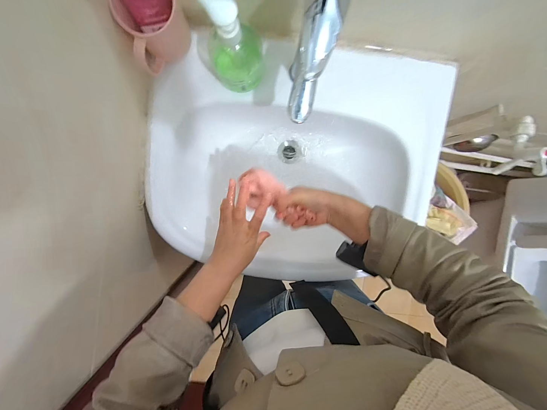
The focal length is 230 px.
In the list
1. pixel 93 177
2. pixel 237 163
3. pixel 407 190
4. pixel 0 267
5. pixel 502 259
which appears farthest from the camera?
pixel 502 259

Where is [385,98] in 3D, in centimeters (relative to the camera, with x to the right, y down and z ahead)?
(21.9, -20.7, 45.2)

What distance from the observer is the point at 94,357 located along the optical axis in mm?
368

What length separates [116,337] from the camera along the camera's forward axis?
1.379ft

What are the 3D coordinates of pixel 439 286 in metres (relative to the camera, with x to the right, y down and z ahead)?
(0.201, 0.098, 0.279)

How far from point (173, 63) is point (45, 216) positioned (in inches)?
12.33

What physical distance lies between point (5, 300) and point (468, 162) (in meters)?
1.478

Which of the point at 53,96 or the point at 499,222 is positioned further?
the point at 499,222

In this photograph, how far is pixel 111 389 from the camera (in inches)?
9.57

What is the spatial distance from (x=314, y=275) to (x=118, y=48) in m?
0.506

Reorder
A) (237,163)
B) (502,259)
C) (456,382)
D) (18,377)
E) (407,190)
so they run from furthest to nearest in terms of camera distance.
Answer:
(502,259) → (237,163) → (407,190) → (18,377) → (456,382)

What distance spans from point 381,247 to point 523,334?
0.145 meters

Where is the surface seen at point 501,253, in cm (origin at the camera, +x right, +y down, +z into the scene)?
(95.5, 20.2, 96.9)

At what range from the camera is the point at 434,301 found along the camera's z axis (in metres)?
0.294

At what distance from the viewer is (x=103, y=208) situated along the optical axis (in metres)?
0.359

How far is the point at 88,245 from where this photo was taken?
0.332 meters

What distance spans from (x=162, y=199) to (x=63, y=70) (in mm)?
231

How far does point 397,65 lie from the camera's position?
416mm

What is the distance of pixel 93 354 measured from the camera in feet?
1.196

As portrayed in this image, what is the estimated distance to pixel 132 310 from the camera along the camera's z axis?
46.5cm

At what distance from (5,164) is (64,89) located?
0.118 metres
